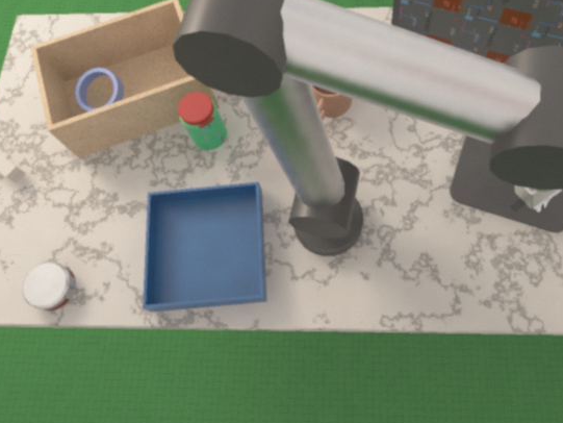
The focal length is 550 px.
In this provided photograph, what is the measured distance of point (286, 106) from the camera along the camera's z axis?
1.878 feet

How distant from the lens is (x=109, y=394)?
1.716 meters

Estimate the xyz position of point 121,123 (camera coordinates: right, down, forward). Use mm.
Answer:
(-308, -170, 1075)

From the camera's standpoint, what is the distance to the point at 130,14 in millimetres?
1092

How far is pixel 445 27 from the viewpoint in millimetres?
698

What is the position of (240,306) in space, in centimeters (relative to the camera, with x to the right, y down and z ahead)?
(-7.1, 16.9, 99.3)

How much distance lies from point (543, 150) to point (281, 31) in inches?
10.03

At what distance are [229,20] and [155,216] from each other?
674 millimetres

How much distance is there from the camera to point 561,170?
19.65 inches

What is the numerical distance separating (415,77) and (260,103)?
16.7 centimetres

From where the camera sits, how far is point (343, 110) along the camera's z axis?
3.556 feet

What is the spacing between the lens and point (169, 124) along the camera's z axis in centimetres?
113.1

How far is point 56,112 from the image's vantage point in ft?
3.531

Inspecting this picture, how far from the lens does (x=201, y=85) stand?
1048 millimetres

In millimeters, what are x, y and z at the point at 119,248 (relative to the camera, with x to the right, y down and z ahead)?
(-304, 69, 1060)
